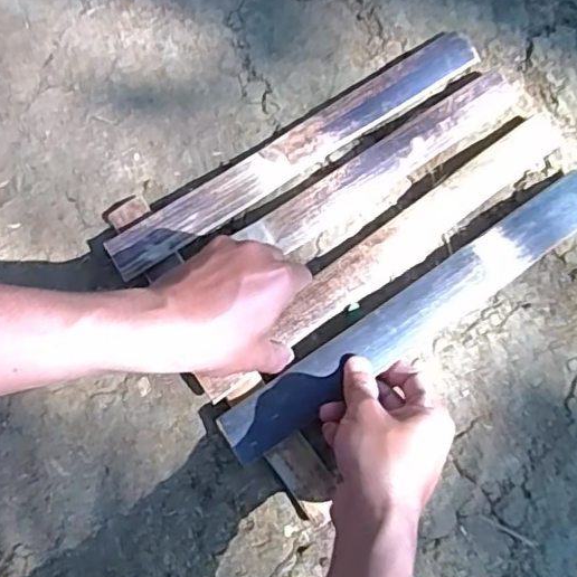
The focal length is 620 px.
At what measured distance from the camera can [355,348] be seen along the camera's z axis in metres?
0.478

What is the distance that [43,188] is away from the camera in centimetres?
50.7

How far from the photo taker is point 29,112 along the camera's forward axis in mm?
520

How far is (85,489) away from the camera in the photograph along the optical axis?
0.467m

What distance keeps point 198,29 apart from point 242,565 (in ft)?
1.451

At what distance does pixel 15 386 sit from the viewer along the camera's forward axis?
321 mm

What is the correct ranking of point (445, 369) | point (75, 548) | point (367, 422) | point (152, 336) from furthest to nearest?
point (445, 369) > point (75, 548) > point (367, 422) > point (152, 336)

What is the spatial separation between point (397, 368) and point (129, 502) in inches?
8.79

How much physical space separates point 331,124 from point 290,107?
0.145ft

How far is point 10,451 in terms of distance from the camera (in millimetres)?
466

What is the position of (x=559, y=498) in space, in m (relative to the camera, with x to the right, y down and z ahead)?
(0.204, 0.157, 0.498)

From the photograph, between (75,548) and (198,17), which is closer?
(75,548)

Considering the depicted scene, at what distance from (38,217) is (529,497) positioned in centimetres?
44.3

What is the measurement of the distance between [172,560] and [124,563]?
35 mm

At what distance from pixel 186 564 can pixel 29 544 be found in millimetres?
114

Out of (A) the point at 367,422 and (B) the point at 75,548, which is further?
(B) the point at 75,548

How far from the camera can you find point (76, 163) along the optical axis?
511mm

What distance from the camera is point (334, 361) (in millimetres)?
475

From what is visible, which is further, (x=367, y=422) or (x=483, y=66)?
(x=483, y=66)

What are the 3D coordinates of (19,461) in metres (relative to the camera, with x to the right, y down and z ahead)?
(-0.202, 0.129, 0.466)

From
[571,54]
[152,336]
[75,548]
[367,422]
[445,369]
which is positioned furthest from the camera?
[571,54]

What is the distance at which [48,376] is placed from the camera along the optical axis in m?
0.327

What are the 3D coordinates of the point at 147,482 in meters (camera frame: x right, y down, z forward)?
(-0.106, 0.144, 0.471)
